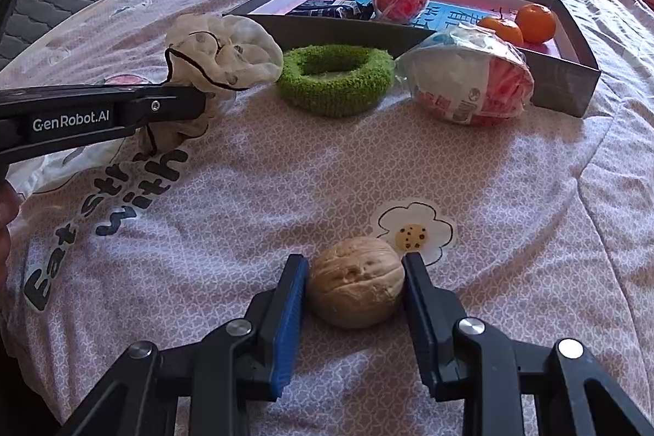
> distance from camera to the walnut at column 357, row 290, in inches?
3.8 in
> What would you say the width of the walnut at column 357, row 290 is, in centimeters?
3.1 cm
